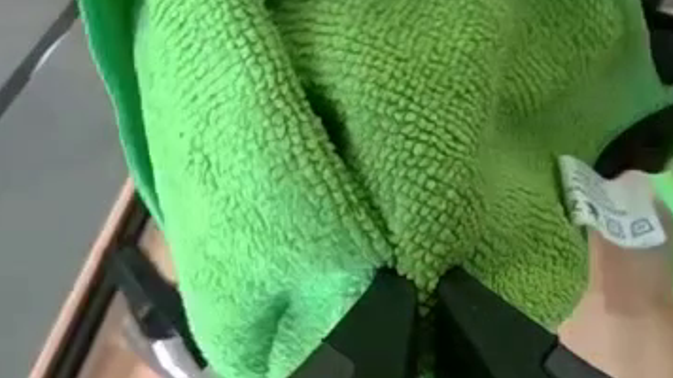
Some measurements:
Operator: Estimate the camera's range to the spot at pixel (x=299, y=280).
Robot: Approx. 10.5 centimeters.
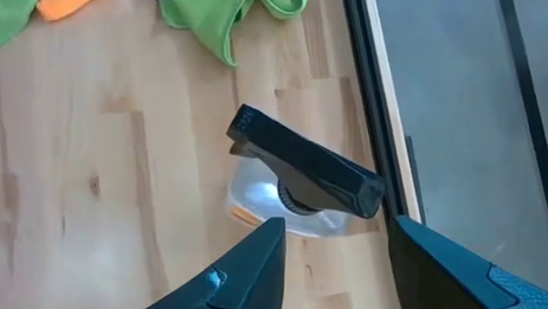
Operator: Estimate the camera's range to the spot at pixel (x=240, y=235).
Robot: Approx. 37.8 centimeters.
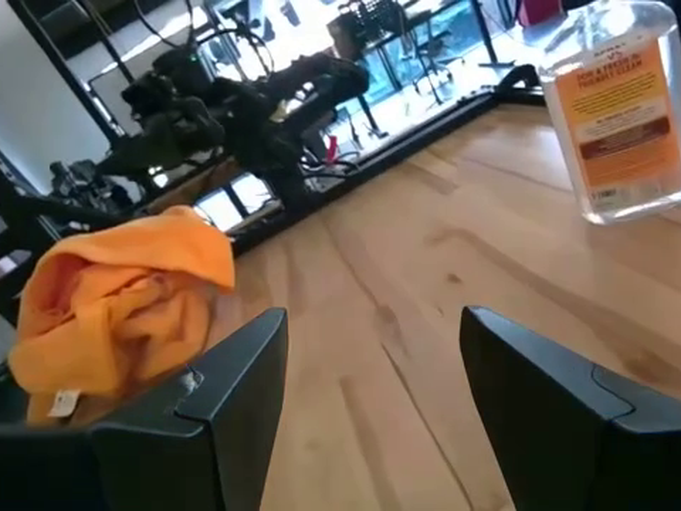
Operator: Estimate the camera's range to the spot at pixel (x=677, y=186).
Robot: Approx. 33.8 centimeters.
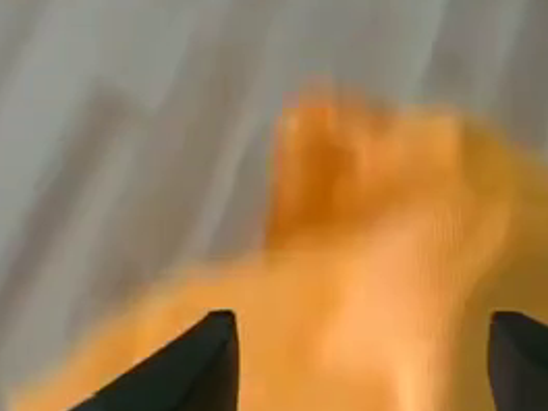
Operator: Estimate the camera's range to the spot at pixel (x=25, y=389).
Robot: Approx. 35.4 centimeters.
